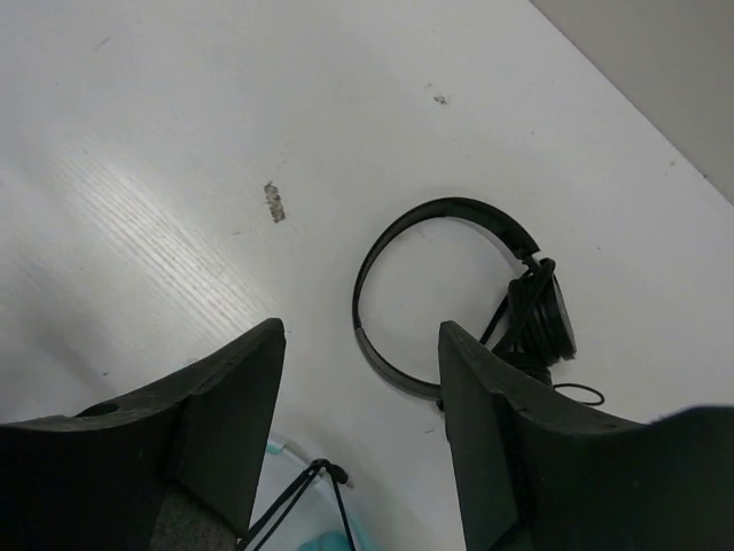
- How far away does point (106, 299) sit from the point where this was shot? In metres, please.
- roughly 0.303 m
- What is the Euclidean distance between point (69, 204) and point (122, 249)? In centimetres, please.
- roughly 4.7 cm
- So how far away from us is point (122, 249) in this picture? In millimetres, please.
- roughly 310 mm
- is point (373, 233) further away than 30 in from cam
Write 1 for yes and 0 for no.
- 0
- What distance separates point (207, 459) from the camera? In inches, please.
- roughly 3.3 in
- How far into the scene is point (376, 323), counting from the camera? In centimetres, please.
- roughly 33.6 cm
